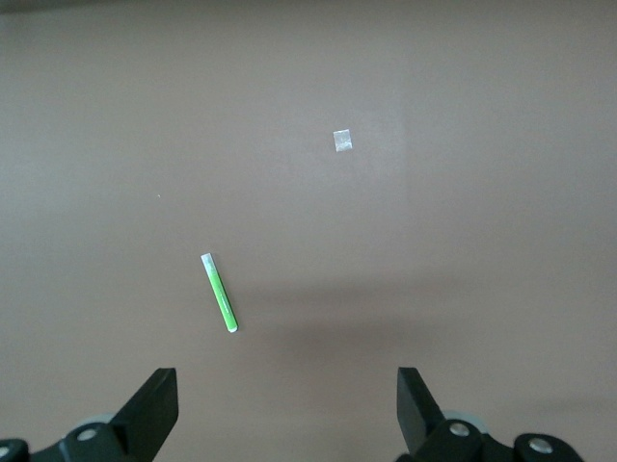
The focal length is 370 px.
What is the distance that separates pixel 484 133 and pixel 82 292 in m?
0.682

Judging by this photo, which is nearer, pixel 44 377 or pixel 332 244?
pixel 332 244

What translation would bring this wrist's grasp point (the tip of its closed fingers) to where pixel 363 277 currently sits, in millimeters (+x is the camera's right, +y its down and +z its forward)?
(90, 3, 408)

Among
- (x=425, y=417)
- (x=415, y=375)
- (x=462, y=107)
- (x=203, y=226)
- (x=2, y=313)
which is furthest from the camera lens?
(x=2, y=313)

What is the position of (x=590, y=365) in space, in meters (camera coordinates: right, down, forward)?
(0.418, 0.195, 0.555)

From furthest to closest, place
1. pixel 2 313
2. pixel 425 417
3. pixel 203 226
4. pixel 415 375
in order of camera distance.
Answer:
pixel 2 313, pixel 203 226, pixel 415 375, pixel 425 417

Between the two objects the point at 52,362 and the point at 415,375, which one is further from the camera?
the point at 52,362

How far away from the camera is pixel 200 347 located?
0.612 meters

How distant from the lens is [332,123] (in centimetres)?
55.1

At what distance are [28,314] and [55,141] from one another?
11.73 inches

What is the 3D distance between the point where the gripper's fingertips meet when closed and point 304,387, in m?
0.475

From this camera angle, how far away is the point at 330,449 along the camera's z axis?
61.0cm

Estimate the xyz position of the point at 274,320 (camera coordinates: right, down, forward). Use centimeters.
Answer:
(-5.9, 13.7, 59.4)

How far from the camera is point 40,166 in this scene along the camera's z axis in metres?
0.602

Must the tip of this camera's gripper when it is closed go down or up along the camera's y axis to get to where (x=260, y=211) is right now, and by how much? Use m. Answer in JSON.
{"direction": "up", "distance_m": 0.099}

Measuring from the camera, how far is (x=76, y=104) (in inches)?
23.01

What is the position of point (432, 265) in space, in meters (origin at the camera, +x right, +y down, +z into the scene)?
(0.182, 0.045, 0.561)

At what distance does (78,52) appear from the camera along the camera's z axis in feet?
1.885

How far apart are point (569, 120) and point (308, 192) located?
0.381 metres

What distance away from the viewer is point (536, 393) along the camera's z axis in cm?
56.8

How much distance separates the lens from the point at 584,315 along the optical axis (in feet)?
1.797

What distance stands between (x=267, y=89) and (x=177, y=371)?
47.5cm

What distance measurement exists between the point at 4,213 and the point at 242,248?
410mm

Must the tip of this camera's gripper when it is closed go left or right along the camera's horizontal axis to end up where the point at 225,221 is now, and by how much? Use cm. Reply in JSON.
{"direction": "left", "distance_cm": 12.4}

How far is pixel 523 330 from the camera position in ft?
1.833

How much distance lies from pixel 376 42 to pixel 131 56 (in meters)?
0.370

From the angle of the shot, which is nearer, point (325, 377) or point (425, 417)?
point (425, 417)
